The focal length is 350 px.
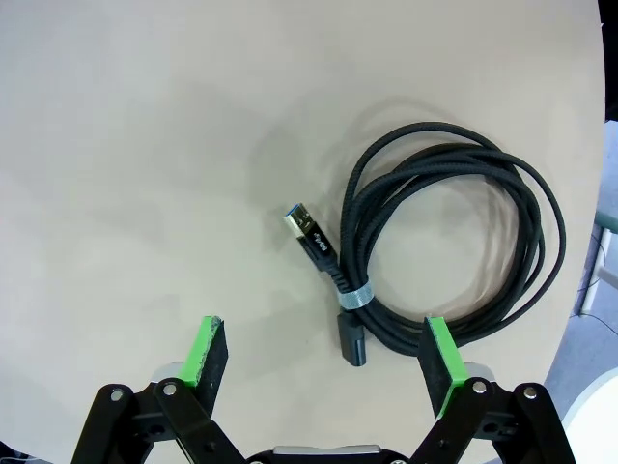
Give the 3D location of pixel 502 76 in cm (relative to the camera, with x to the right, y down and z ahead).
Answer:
(10.7, -9.0, 15.7)

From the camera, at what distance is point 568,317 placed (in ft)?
0.708

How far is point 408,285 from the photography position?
7.65 inches

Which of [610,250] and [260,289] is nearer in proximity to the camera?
[260,289]

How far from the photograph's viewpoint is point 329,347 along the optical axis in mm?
204

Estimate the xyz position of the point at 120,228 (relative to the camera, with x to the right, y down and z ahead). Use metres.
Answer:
(-0.105, -0.006, 0.173)

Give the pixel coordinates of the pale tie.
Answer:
(359, 297)

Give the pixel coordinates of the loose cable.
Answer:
(449, 236)

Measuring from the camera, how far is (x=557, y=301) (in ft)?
0.684

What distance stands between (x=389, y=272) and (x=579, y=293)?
1.655 m

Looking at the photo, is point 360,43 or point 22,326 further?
point 22,326

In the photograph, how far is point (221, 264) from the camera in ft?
0.600

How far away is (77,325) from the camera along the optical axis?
0.626ft

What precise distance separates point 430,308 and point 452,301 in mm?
15

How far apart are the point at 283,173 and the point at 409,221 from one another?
72mm

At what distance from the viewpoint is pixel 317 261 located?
168 millimetres

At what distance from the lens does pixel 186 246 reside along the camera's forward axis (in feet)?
0.585

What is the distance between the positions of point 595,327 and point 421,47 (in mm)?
1911

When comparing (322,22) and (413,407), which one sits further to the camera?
(413,407)
